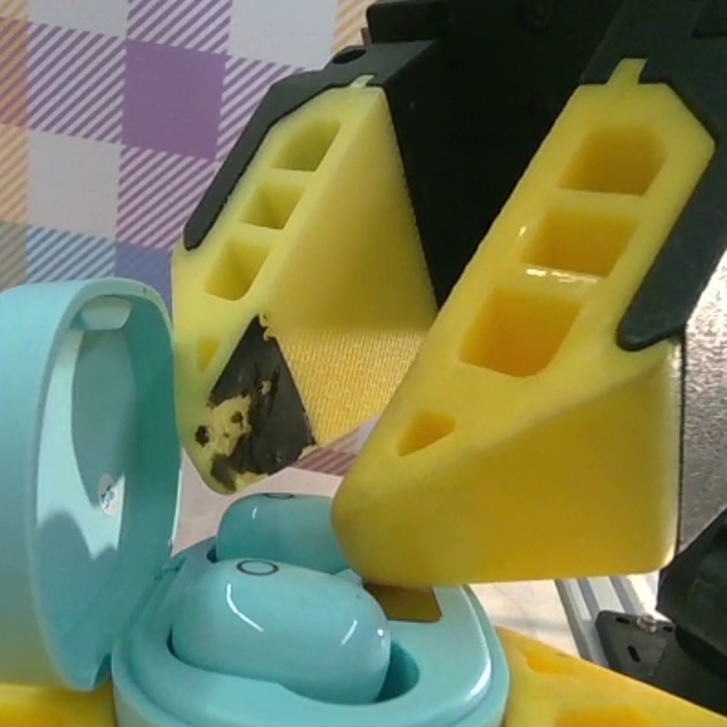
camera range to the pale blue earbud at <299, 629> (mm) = 63
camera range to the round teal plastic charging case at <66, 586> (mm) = 73
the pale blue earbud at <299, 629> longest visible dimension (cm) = 2.0
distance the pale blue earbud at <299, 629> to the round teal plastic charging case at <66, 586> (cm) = 2.6
